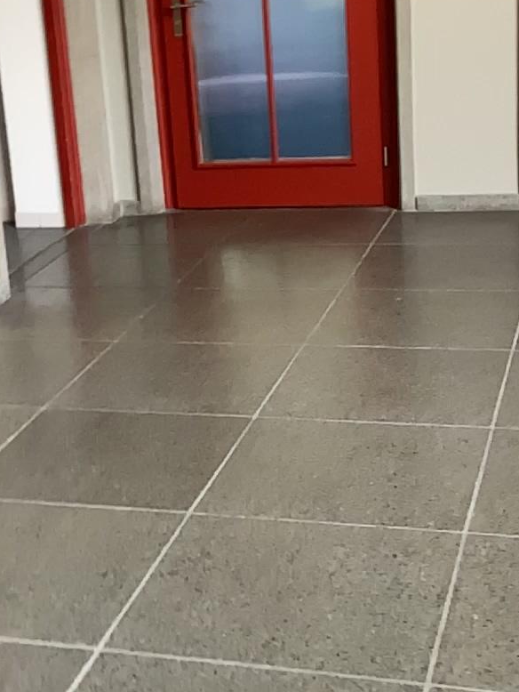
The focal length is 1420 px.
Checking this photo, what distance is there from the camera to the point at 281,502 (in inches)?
145

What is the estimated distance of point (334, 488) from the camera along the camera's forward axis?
3.74m

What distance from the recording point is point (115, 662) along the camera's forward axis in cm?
296

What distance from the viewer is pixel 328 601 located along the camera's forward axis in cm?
316

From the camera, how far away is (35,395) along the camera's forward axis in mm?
4499

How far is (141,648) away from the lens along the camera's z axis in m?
3.00
